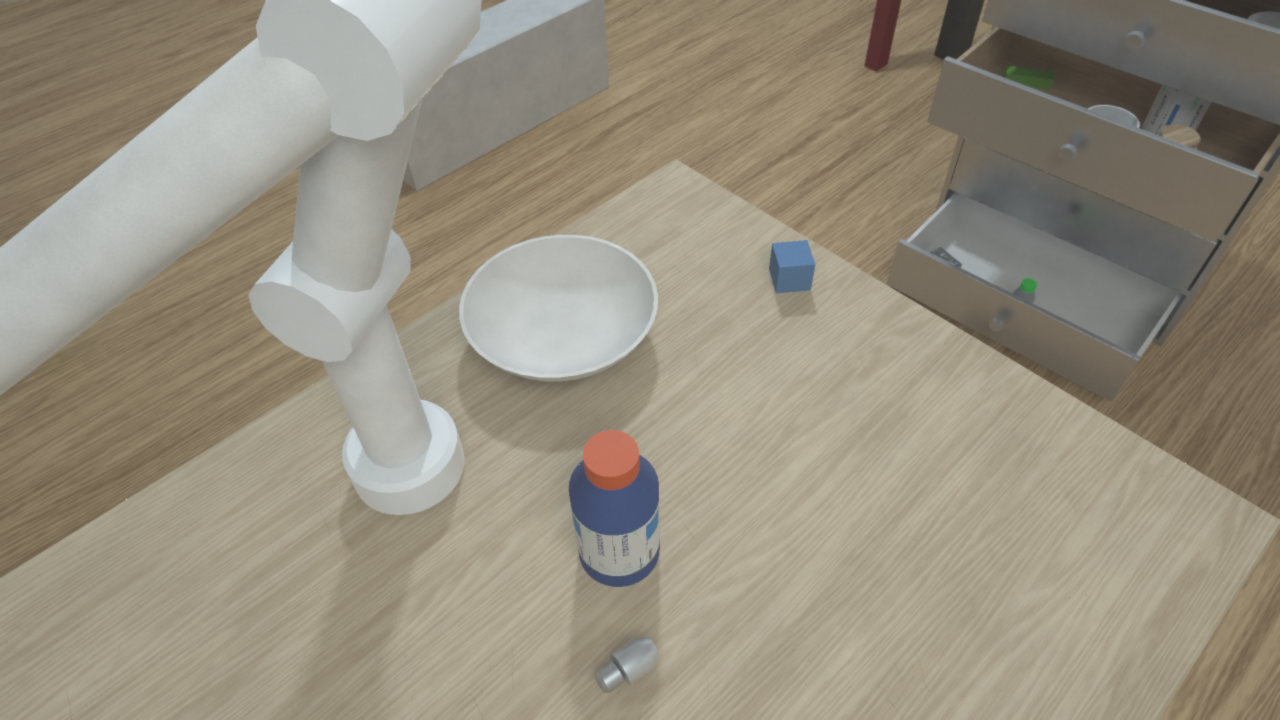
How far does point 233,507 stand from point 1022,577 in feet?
1.647

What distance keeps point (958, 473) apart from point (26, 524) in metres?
1.680

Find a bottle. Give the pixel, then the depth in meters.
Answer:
(615,510), 0.461 meters

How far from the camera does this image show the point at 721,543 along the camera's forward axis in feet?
1.765

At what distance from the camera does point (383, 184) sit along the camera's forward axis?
0.361 m

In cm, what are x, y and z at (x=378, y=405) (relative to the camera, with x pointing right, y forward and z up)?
(-15.0, 49.1, -2.6)

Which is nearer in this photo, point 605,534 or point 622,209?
point 605,534

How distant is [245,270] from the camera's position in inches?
78.45

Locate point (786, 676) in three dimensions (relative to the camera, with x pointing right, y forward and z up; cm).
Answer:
(8.3, 48.3, -17.9)

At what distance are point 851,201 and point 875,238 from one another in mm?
141

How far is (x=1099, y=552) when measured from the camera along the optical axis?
0.528m

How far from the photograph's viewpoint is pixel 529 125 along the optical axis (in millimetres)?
2314

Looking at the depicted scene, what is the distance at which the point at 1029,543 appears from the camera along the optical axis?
1.749 ft

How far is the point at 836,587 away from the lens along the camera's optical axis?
1.697 ft

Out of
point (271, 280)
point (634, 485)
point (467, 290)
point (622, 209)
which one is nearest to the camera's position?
point (271, 280)

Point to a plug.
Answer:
(628,664)

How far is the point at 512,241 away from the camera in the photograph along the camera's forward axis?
203.7 cm

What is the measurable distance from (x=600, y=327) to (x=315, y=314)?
0.271 meters

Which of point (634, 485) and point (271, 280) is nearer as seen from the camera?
point (271, 280)
